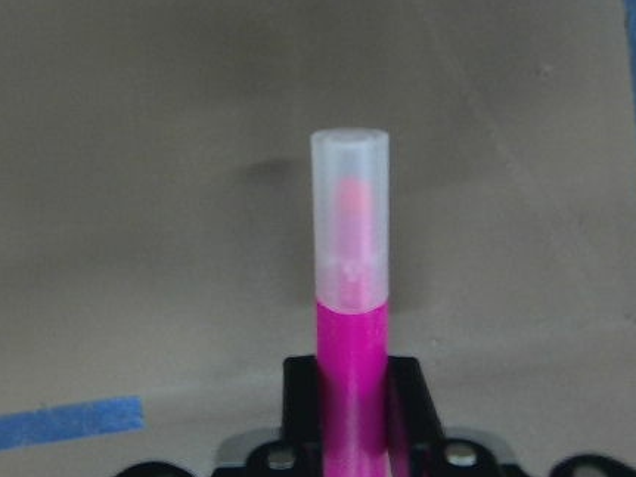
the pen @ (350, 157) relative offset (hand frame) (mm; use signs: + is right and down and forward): [-1, -58, -12]
